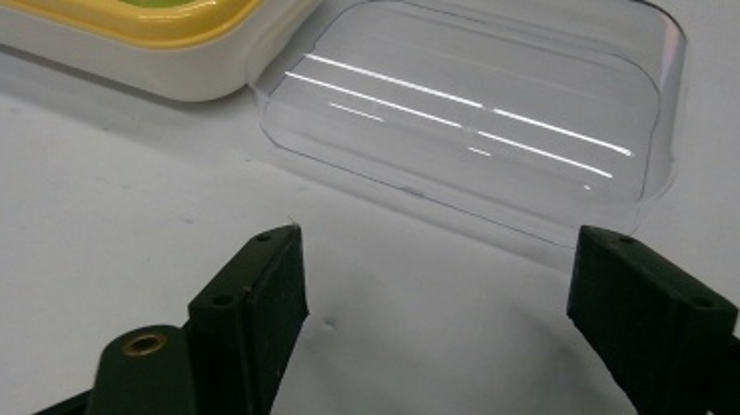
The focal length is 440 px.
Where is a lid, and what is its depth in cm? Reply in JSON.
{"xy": [499, 114], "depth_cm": 15.1}
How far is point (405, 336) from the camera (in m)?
0.110
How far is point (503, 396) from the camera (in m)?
0.103
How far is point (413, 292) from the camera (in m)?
0.116
